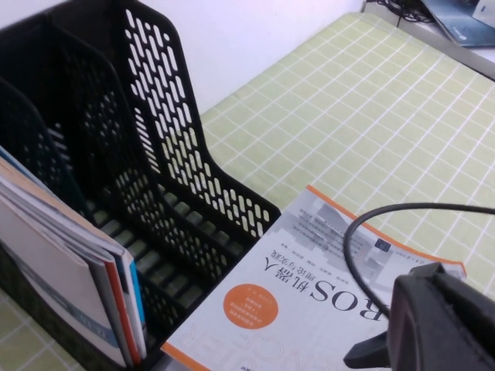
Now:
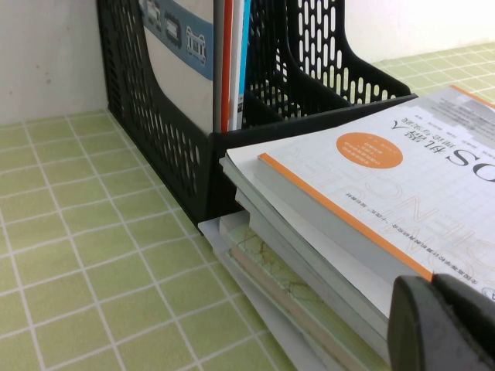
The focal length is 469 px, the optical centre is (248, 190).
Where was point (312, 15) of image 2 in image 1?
[170, 130]
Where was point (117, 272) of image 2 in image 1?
out of view
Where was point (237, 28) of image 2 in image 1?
[135, 322]
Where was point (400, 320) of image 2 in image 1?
on the gripper
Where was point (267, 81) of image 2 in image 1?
[139, 183]
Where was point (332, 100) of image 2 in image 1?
[210, 208]
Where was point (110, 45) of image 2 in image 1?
out of view
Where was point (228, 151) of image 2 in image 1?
out of view
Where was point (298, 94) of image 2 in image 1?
[174, 195]
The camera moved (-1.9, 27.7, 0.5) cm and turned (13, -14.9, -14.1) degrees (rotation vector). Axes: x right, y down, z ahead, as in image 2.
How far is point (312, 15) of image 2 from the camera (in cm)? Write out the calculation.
Match in image 1: (170, 130)
Lens distortion: small
With the camera's turn undone = (170, 130) rotated by (-13, 14.9, 14.1) degrees = (296, 234)
Parallax in y = 234 - 15 = 219 px
Pixels from centre = 234 - 190 = 44 px
Depth = (focal length * move down - pixels from centre * move ahead) / parallax = (469 * 27.7 - 44 * 0.5) / 219 = (12991.3 - 22) / 219 = 12969.3 / 219 = 59.2 cm
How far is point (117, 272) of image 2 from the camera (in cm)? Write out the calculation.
Match in image 1: out of view, so can't triangulate
Depth by eye: about 40.5 cm
